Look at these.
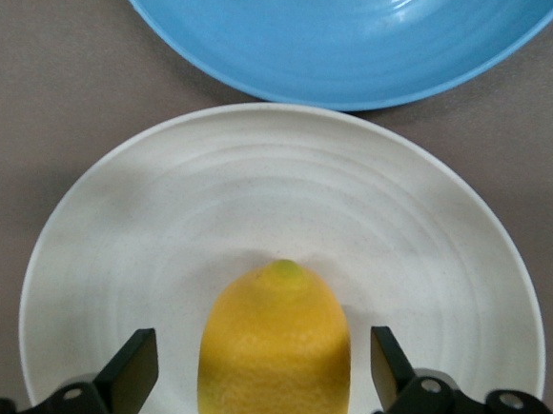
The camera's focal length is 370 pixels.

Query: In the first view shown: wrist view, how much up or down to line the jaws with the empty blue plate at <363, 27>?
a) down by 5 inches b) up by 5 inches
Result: b
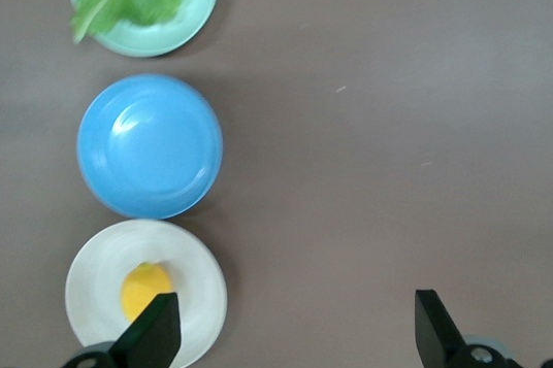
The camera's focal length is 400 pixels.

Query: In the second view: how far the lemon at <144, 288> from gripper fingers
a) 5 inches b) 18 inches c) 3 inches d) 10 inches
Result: b
